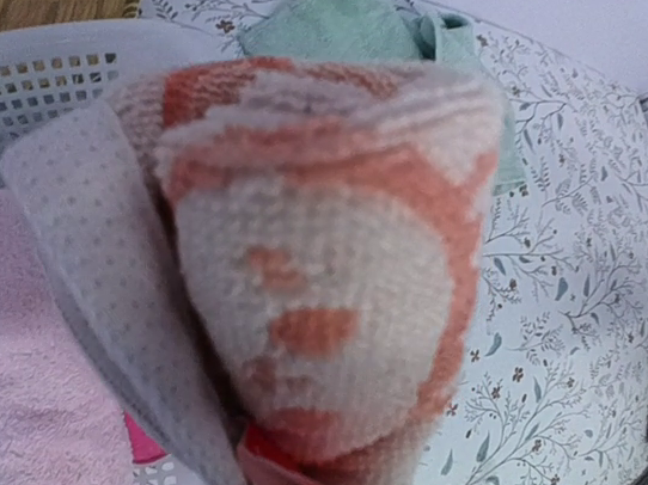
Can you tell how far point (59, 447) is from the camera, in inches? 4.9 inches
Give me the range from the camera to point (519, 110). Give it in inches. 17.3 inches
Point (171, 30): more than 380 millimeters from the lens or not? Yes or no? no
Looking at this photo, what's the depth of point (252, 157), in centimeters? 4.6 centimeters
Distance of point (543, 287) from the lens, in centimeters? 40.5 centimeters
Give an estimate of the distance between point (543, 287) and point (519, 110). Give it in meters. 0.213 meters
